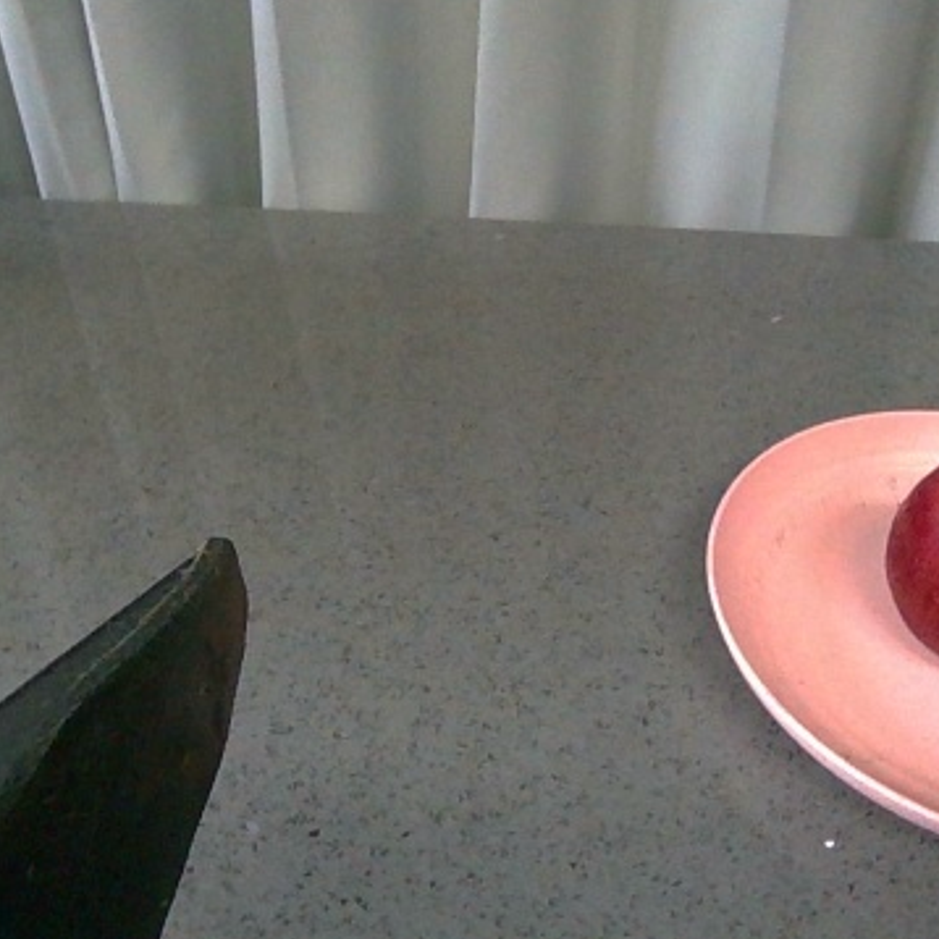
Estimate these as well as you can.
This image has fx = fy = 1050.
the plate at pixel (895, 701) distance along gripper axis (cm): 18.9
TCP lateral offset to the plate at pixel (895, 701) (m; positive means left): -0.113
